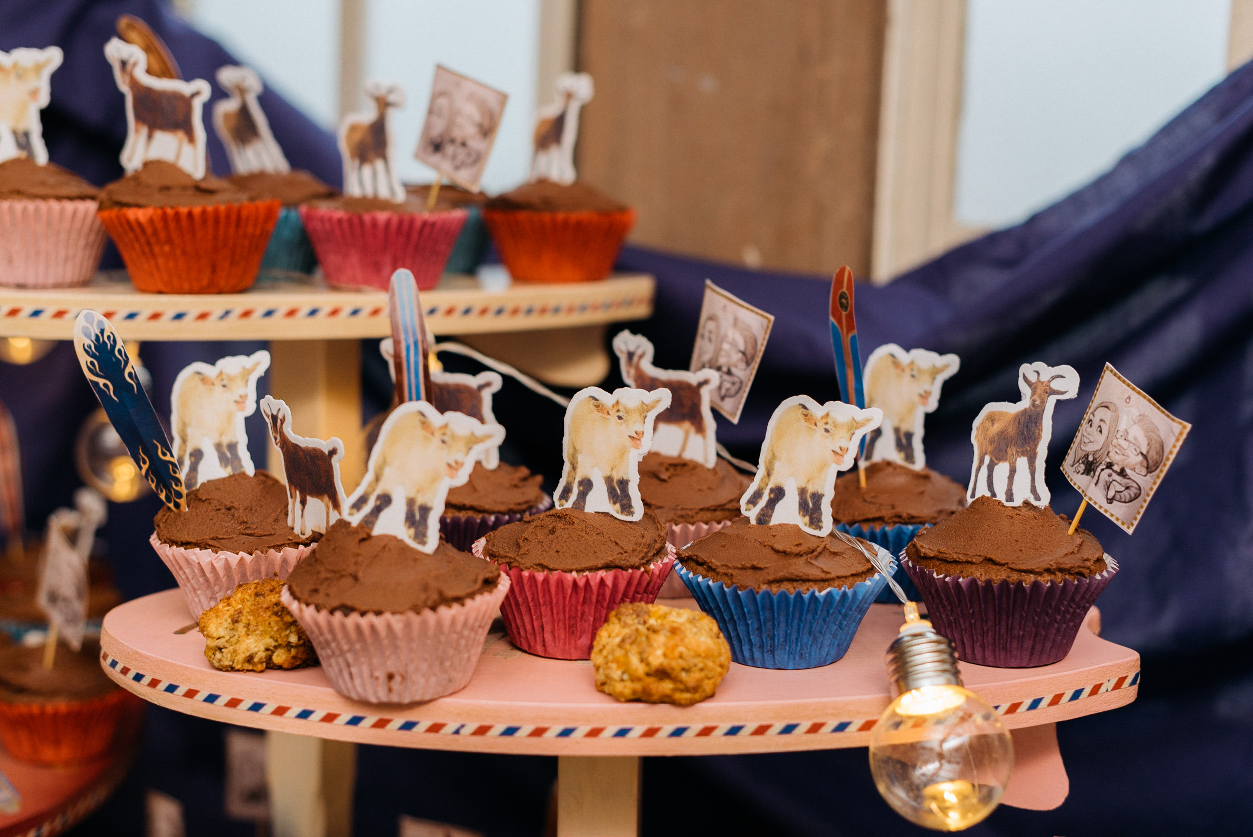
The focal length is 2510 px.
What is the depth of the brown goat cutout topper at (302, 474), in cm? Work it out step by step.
Endpoints: (271, 396), (304, 536)
Physical span ≈ 4.6 cm
Apparent span = sqrt((304 - 271)^2 + (536 - 396)^2) = 144 px
Depth = focal length * physical span / apparent span = 2510 * 4.6 / 144 = 80.2 cm
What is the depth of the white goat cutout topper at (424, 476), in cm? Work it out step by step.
Endpoints: (459, 412), (399, 538)
Physical span ≈ 4.3 cm
Apparent span = sqrt((459 - 399)^2 + (538 - 412)^2) = 140 px
Depth = focal length * physical span / apparent span = 2510 * 4.3 / 140 = 77.1 cm
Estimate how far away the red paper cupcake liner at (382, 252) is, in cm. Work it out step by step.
Endpoints: (299, 213), (468, 216)
Physical span ≈ 6.3 cm
Apparent span = sqrt((468 - 299)^2 + (216 - 213)^2) = 169 px
Depth = focal length * physical span / apparent span = 2510 * 6.3 / 169 = 93.6 cm
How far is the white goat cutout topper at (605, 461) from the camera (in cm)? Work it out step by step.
Endpoints: (623, 387), (600, 512)
Physical span ≈ 4.1 cm
Apparent span = sqrt((623 - 600)^2 + (512 - 387)^2) = 127 px
Depth = focal length * physical span / apparent span = 2510 * 4.1 / 127 = 81.0 cm
